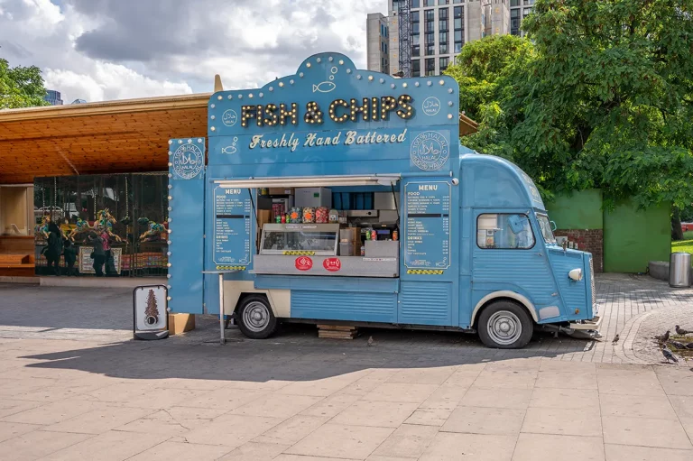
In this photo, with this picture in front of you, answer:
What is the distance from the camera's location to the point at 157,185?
2008 cm

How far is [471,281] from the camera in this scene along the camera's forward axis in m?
11.1

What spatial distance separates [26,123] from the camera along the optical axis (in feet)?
59.1

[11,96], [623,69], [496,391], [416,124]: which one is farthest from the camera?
[11,96]

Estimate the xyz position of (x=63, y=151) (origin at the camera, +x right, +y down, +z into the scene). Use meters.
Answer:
(-7.85, -2.20, 19.98)

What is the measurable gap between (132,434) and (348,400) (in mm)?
2363

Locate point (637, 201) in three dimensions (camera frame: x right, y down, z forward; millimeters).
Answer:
(8758, -869, 21672)

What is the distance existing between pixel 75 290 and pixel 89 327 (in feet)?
23.9

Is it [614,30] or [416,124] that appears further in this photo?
[614,30]

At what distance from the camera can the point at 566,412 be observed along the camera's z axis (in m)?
7.18

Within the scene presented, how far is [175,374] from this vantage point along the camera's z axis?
31.2 feet

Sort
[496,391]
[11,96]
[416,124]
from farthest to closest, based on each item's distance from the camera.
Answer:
[11,96] > [416,124] > [496,391]

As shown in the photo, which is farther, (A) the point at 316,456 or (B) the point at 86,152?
(B) the point at 86,152

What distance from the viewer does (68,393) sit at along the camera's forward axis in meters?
8.44

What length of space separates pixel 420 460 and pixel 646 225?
19.2 metres

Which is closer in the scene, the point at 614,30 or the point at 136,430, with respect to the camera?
the point at 136,430

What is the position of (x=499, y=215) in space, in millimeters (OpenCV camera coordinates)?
(2350, -236, 11062)

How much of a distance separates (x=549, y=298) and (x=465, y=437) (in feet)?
15.9

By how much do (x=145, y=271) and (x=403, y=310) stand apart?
11.2 metres

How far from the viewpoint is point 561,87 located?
2159 centimetres

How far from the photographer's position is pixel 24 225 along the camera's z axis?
2825 centimetres

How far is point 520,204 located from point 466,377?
3.22m

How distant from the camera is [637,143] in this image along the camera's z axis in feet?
69.9
